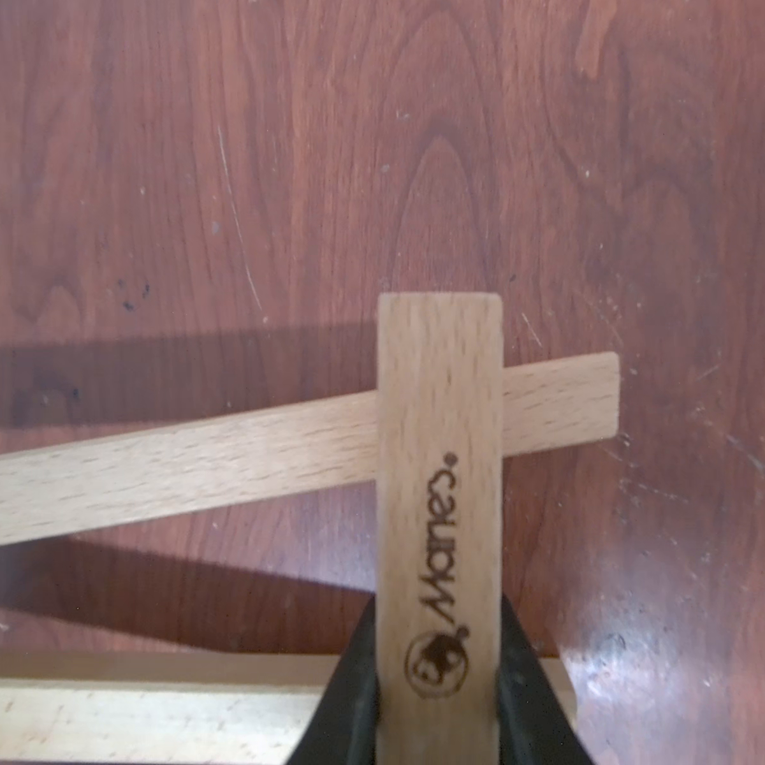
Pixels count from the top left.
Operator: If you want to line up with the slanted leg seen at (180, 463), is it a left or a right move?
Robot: Left.
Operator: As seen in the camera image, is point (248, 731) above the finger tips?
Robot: No.
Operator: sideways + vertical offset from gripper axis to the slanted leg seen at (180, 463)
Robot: 2.4 inches to the left / 1.1 inches up.
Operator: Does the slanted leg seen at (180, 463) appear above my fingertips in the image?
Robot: Yes.
